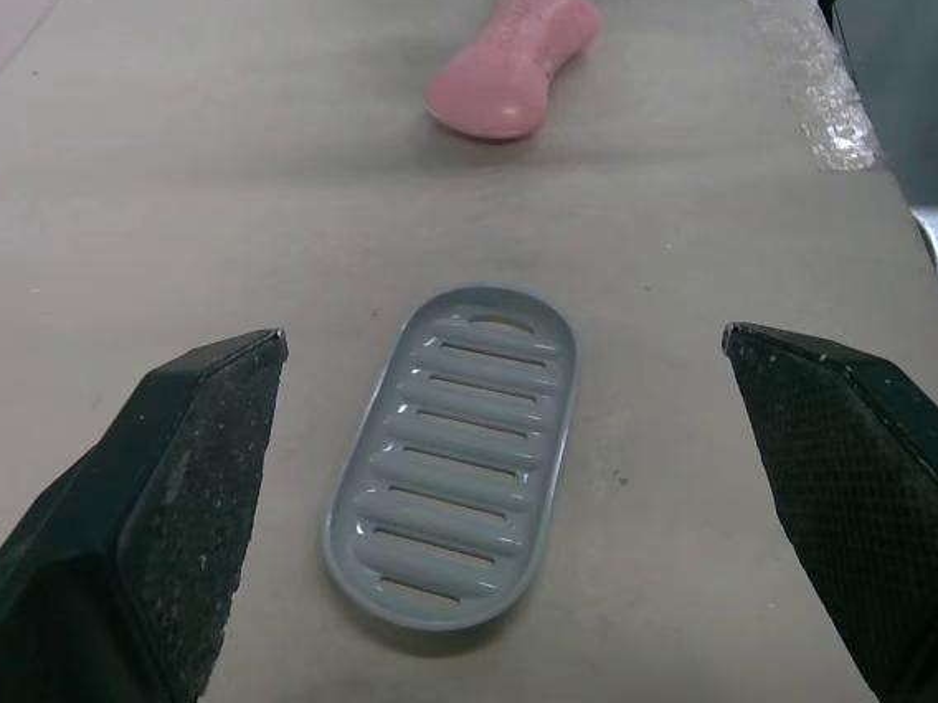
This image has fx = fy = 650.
What's the grasp width for the grey ribbed tray in centimeters?
=> 5.7 centimetres
What is the longest measurement of the grey ribbed tray in centimeters?
=> 10.0 centimetres
The grey ribbed tray — depth in centimeters?
=> 16.8 centimetres
